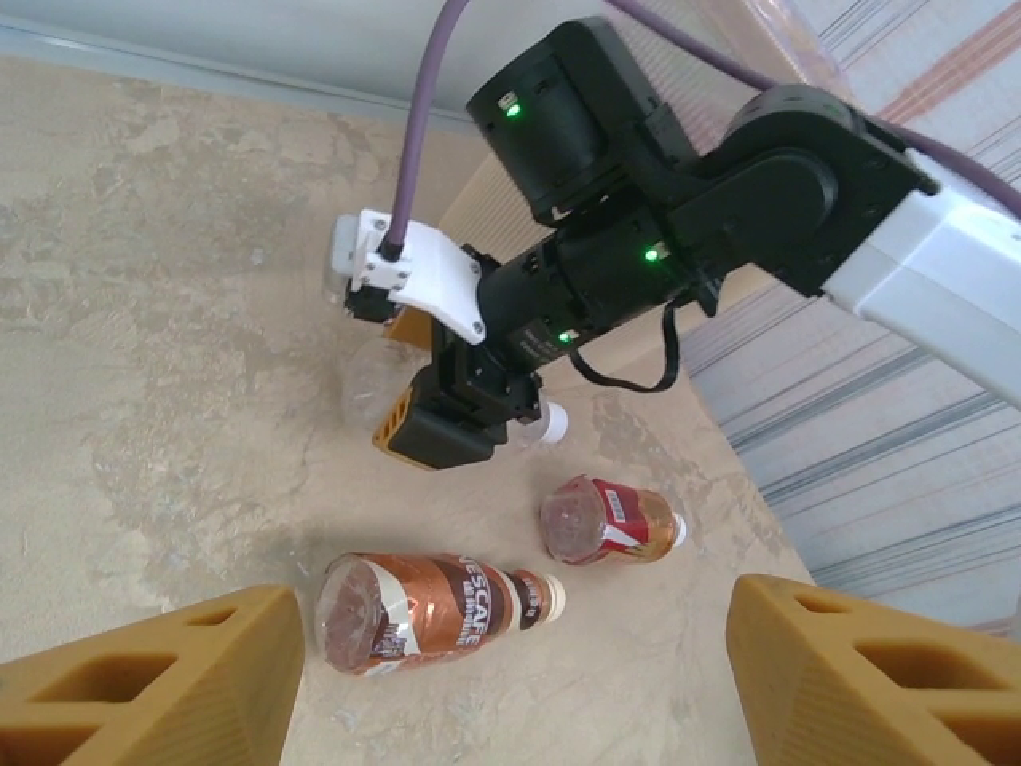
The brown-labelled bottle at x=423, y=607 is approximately five centimetres in width.
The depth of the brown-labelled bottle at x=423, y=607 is thirty centimetres.
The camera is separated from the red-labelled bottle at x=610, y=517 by forty-three centimetres.
